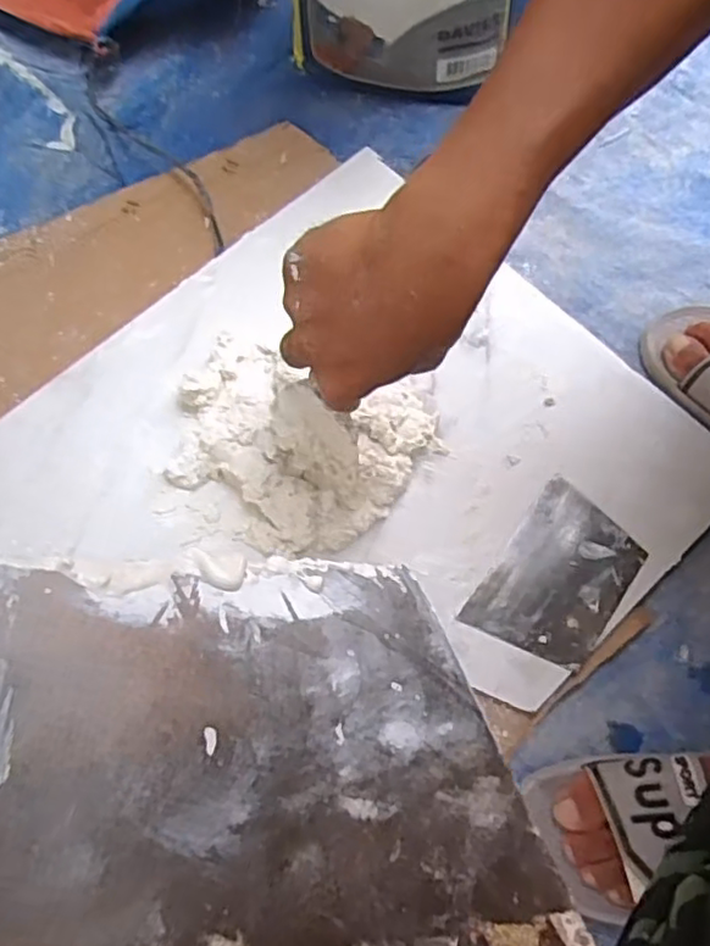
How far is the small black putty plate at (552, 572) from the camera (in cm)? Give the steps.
Opposite edges: (606, 515), (514, 647)
Physical size ~ 12.8 cm
Size in pixels = sqrt((606 - 514)**2 + (647 - 515)**2) = 161 px
Focal length ~ 720 px
Depth = focal length * physical size / size in pixels = 720 * 12.8 / 161 = 57.2 cm
